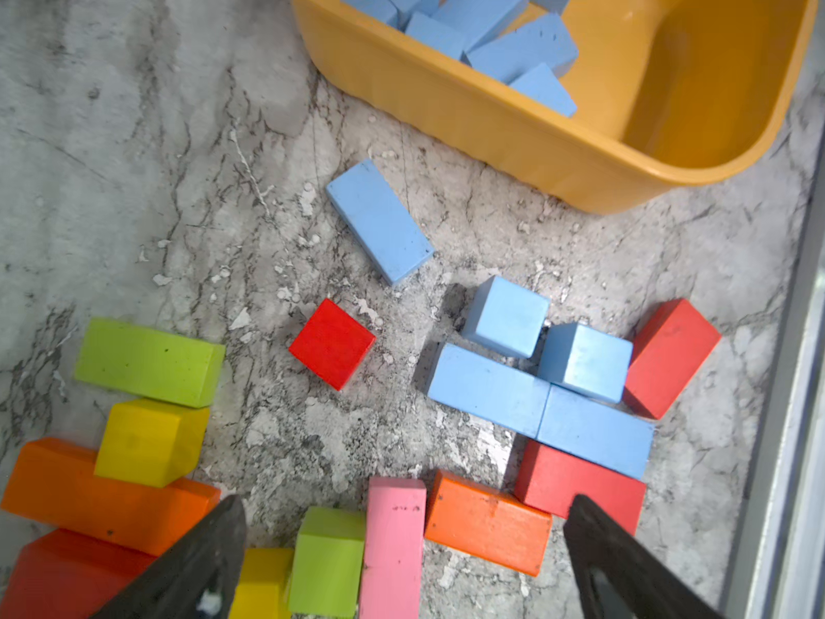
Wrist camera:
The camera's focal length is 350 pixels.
If the yellow cube at (153, 433) and the red cube at (332, 344) were packed in a box in reverse order from how the photo shows them, which side would the red cube at (332, 344) be on, left or right? Answer: Left
If the arm must stay on the far side of the green bar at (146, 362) from the red cube at (332, 344), which side of the green bar should it be on, left or right? Answer: Left
Does moving the yellow tray at (679, 82) to the image centre require decreasing its x-coordinate? Answer: Yes
To centre the yellow tray at (679, 82) in the next shot, should the wrist yaw left or right? Answer: Right
